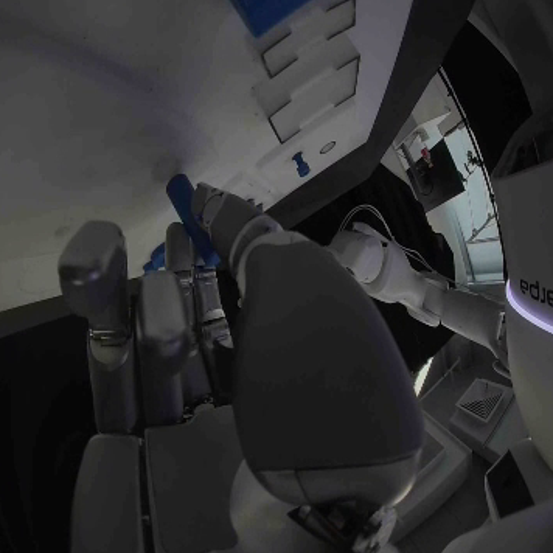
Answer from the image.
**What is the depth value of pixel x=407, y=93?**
20.8 cm

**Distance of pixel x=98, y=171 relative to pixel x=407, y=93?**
33.0 cm

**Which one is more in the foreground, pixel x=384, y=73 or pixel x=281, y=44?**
pixel x=281, y=44

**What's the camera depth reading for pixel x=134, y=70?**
5.6 cm

